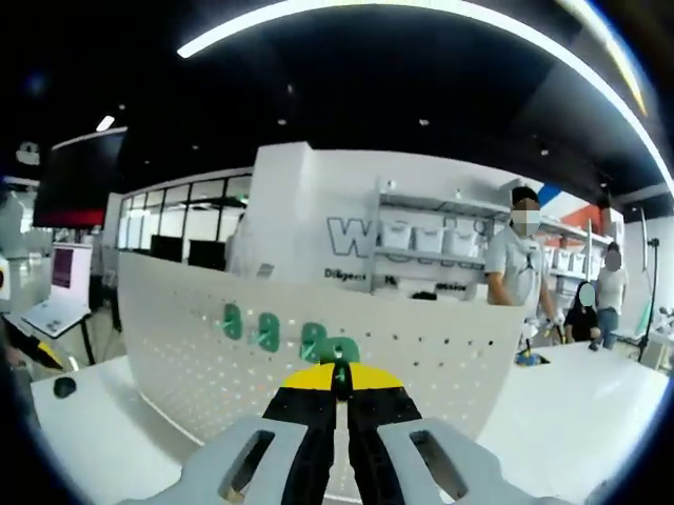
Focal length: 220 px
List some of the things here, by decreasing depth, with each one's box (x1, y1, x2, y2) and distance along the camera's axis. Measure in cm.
black computer monitor: [189, 240, 225, 270]; 324.4 cm
black computer monitor: [150, 235, 182, 262]; 225.2 cm
white storage bin: [398, 279, 436, 298]; 219.9 cm
metal shelf rack: [366, 187, 612, 292]; 213.0 cm
white storage bin: [381, 222, 412, 249]; 198.9 cm
white storage bin: [414, 226, 445, 254]; 196.7 cm
white storage bin: [443, 229, 478, 257]; 189.3 cm
white pegboard: [119, 252, 523, 500]; 25.4 cm

